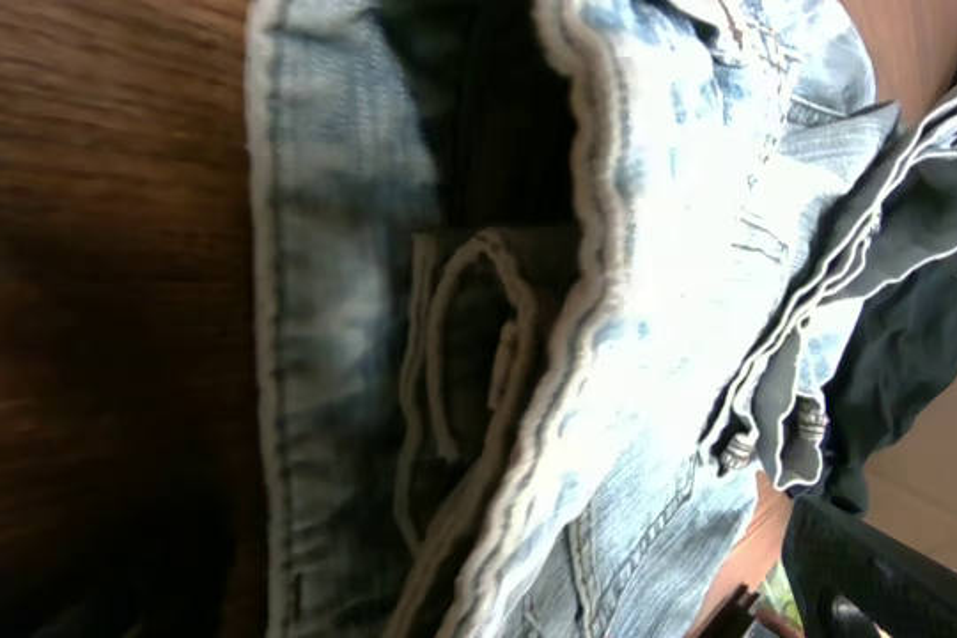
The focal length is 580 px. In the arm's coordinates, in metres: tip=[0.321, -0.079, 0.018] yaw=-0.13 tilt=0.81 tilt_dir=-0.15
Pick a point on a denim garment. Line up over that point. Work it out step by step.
Denim garment: pixel (933, 178)
Spot straight below the gripper: (412, 452)
Gap right in the image ≈ 0.273 m
Gap up in the image ≈ 0.016 m
Image right, in the arm's axes = (cos(yaw), sin(yaw)) = (cos(-0.13), sin(-0.13)) = (0.992, -0.130)
Image up, in the arm's axes = (-sin(yaw), cos(yaw)) = (0.130, 0.992)
Move = gap right * image right + gap up * image up = 0.273 * (0.992, -0.130) + 0.016 * (0.130, 0.992) = (0.273, -0.020) m
Target = tip + move = (0.321, -0.079) + (0.273, -0.020) = (0.594, -0.099) m
Distance to move = sqrt(0.273^2 + (-0.020)^2) = 0.274 m
Lined up to begin with (within 0.02 m)? 0.274 >= 0.02, so no
